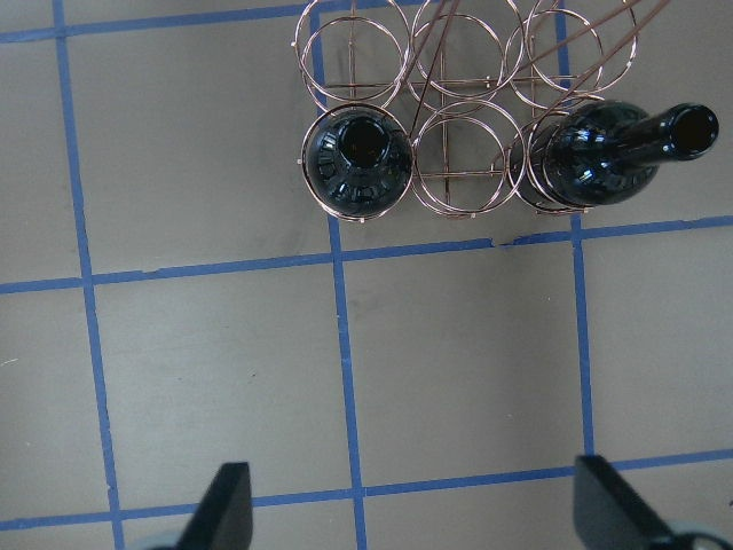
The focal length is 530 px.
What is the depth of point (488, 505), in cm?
54.0
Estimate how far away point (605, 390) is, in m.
0.535
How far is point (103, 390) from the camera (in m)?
0.524
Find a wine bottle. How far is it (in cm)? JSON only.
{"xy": [597, 157], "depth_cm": 34.4}
